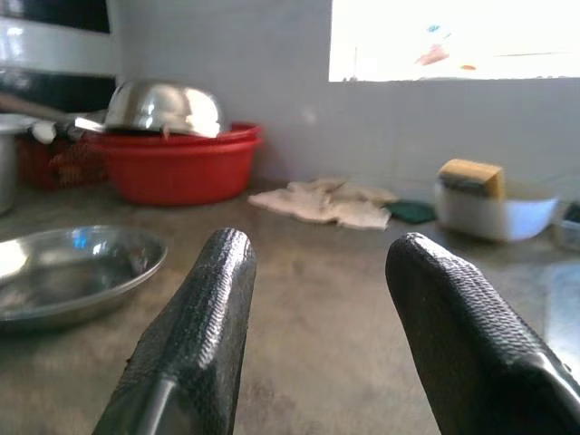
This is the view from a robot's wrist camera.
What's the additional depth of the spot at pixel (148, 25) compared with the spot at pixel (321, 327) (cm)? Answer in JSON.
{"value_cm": 61.2}
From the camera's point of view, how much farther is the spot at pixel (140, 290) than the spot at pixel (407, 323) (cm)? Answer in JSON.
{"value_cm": 22.6}
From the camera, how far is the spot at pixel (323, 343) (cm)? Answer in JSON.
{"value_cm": 25.5}
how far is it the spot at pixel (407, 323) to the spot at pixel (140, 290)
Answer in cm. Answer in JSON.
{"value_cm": 27.8}
